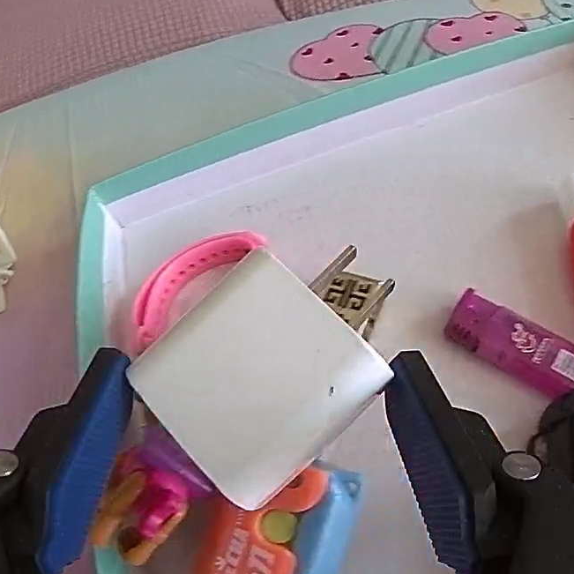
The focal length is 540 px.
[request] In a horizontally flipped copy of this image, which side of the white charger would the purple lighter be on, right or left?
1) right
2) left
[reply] 2
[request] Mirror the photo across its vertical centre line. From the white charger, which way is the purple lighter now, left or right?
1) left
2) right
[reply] 1
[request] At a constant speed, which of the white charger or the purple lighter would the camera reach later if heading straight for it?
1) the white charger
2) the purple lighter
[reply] 2
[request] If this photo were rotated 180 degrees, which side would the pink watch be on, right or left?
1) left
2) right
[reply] 2
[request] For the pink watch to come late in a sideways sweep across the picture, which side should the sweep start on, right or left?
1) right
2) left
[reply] 1
